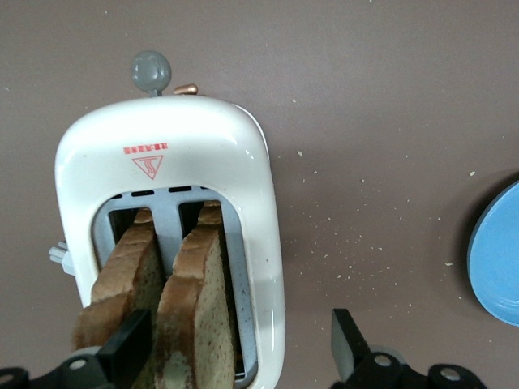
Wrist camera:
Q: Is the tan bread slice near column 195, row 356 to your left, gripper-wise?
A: Yes
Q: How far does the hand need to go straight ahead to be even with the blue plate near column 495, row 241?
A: 20.0 cm
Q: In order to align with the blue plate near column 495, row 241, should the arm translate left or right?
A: Right
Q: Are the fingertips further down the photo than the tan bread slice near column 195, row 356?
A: No
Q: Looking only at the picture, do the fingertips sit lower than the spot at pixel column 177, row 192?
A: Yes
